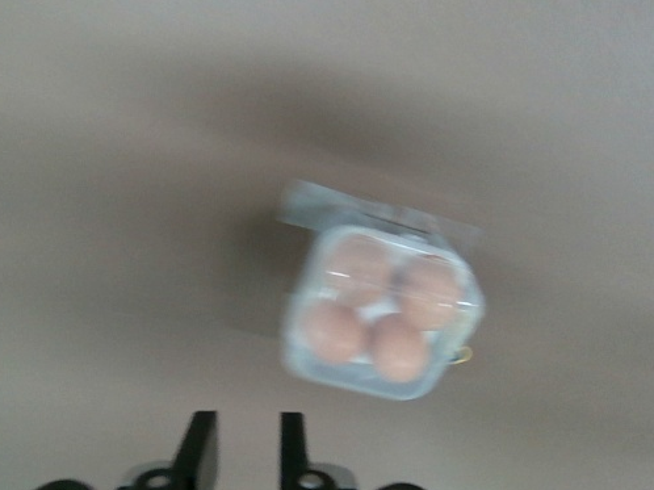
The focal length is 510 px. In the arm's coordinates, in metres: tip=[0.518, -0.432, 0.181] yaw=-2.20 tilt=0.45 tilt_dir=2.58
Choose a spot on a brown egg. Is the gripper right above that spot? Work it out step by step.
Brown egg: at (399, 346)
Going straight down, the gripper lands at: (252, 198)
Offset right in the image: about 0.090 m
Offset up in the image: about -0.078 m
Image right, in the arm's axes = (cos(yaw), sin(yaw)) = (cos(-2.20), sin(-2.20)) = (-0.589, -0.808)
Image up, in the arm's axes = (-sin(yaw), cos(yaw)) = (0.808, -0.589)
Move = offset right * image right + offset up * image up = 0.090 * (-0.589, -0.808) + (-0.078) * (0.808, -0.589) = (-0.116, -0.027) m
New position = tip + move = (0.518, -0.432) + (-0.116, -0.027) = (0.402, -0.459) m
Length of the move = sqrt((-0.116)^2 + (-0.027)^2) = 0.119 m
Lined up (within 0.02 m)? 0.119 >= 0.02, so no
